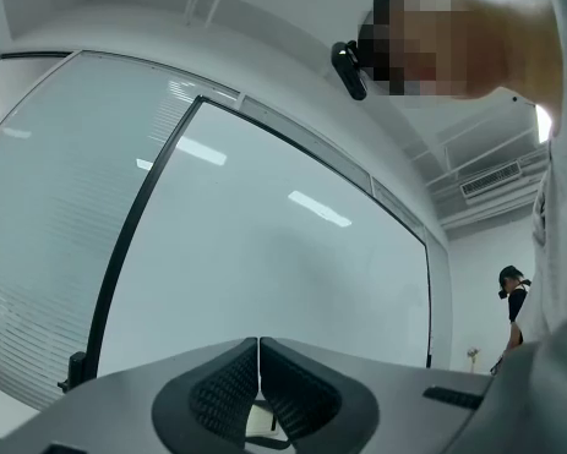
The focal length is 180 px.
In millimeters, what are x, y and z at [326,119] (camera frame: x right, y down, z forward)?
(347, -850, 1383)

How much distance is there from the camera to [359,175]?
1.384m

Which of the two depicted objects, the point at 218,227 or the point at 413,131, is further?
the point at 413,131

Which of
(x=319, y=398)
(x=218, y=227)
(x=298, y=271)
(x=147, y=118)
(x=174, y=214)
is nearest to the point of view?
(x=319, y=398)

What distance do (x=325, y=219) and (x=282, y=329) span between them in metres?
0.286

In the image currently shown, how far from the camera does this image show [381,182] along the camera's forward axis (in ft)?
5.049

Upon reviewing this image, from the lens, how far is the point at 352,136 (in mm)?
1522

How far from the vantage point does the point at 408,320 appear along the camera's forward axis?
595 millimetres

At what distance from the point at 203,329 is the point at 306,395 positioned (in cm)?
23.8

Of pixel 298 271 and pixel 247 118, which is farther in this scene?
pixel 247 118

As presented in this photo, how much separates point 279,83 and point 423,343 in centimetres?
179.5

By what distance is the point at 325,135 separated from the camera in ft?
4.182

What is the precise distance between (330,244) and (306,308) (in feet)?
0.567

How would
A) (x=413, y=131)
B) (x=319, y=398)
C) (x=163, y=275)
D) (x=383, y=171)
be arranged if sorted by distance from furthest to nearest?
(x=413, y=131)
(x=383, y=171)
(x=163, y=275)
(x=319, y=398)

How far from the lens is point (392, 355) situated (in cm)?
48.3

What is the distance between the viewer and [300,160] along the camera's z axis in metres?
0.499

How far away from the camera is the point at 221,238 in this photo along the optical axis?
0.308 m

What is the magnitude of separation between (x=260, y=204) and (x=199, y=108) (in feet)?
0.915

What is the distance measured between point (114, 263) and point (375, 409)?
0.316m

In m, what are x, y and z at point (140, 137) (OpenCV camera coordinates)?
(-0.451, -0.309, 0.477)

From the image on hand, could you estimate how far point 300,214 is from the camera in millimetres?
431

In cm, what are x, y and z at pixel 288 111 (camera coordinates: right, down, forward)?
(4.6, -75.8, 114.5)

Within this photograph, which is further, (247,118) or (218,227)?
(247,118)
